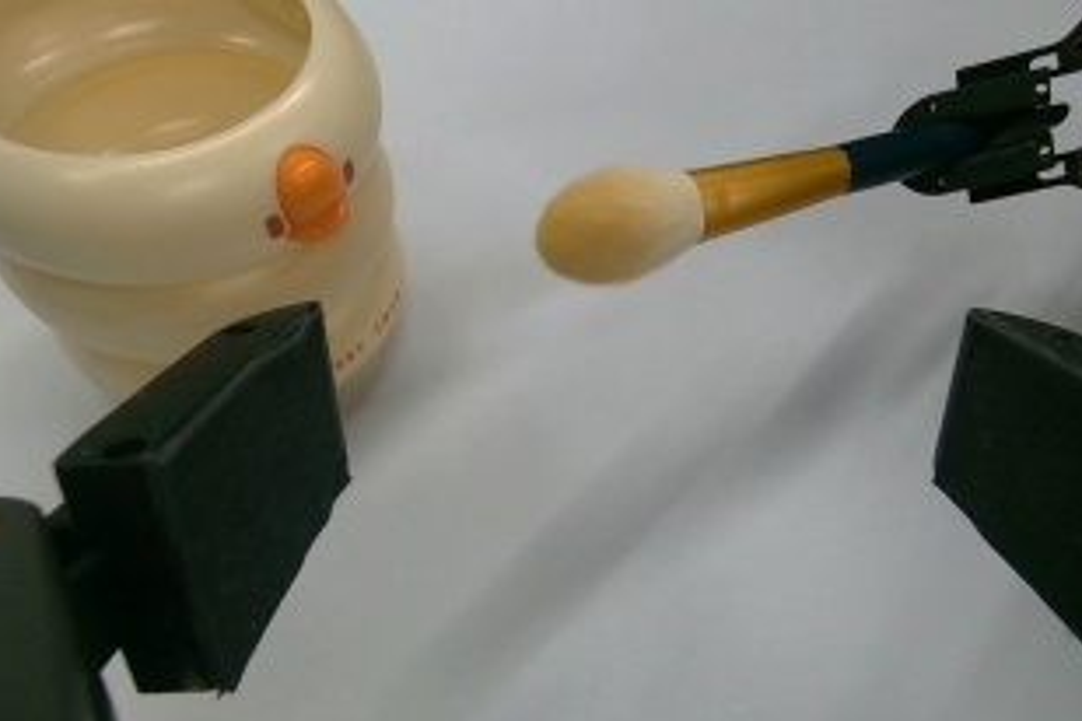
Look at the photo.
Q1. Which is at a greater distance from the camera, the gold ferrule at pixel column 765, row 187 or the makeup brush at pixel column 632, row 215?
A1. gold ferrule

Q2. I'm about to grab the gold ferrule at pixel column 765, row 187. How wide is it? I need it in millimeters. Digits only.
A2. 13

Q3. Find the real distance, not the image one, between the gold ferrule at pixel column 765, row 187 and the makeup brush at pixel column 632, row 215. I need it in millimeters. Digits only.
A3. 41

